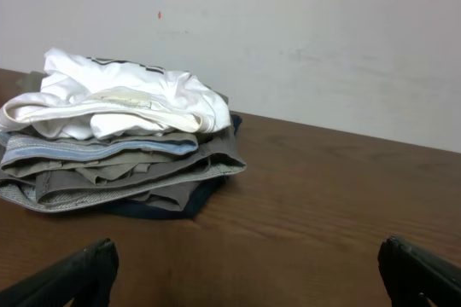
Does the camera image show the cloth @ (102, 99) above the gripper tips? Yes.
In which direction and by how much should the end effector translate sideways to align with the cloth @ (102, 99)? 16.2 centimeters to the left.
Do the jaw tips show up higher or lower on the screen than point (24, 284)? Higher.
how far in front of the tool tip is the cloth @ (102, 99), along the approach Approximately 22.9 centimeters.
